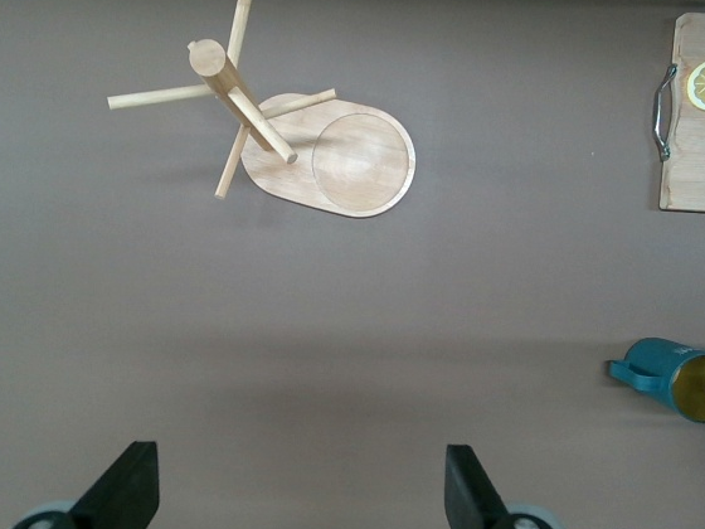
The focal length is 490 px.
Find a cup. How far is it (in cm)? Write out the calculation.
Pixel: (671, 370)
Edge pixels: (665, 404), (681, 344)
Span in the image = √((681 − 665)² + (404 − 344)²) = 62 px
True span ≈ 7.5 cm
Distance = focal length × true span ÷ span in the image = 490 × 7.5 ÷ 62 = 59.3 cm
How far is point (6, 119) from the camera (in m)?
0.606
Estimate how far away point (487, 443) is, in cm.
63.8
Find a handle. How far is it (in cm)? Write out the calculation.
Pixel: (646, 383)
Edge pixels: (611, 366), (660, 389)
Span in the image = √((660 − 611)² + (389 − 366)²) = 54 px
True span ≈ 6.4 cm
Distance = focal length × true span ÷ span in the image = 490 × 6.4 ÷ 54 = 58.1 cm
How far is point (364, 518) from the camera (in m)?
0.645
